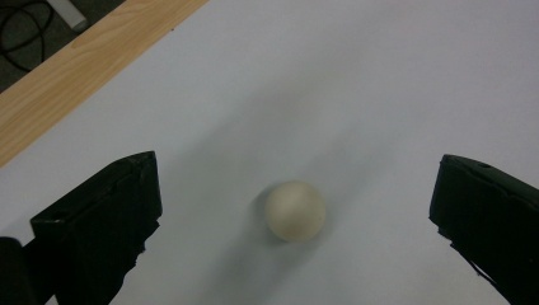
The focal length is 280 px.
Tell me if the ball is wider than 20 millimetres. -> yes
